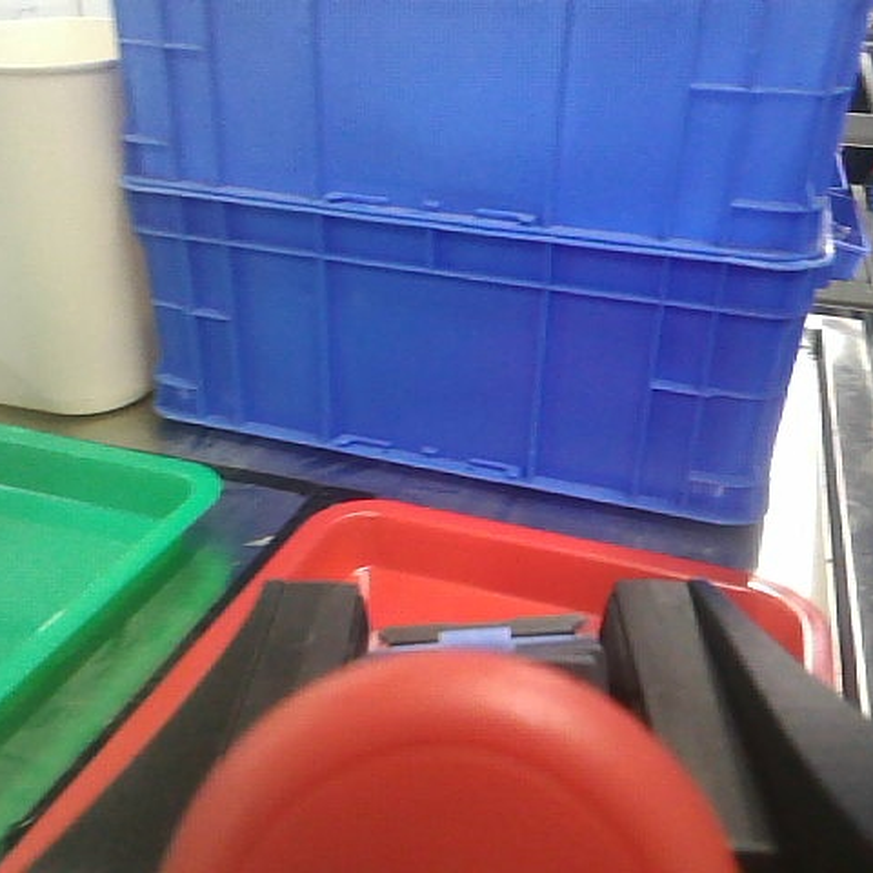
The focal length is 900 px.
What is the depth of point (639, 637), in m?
0.10
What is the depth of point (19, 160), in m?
0.53
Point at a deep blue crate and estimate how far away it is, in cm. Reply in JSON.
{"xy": [590, 371], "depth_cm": 50.8}
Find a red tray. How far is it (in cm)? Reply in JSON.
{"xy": [424, 564], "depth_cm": 46.7}
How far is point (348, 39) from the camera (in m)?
0.47
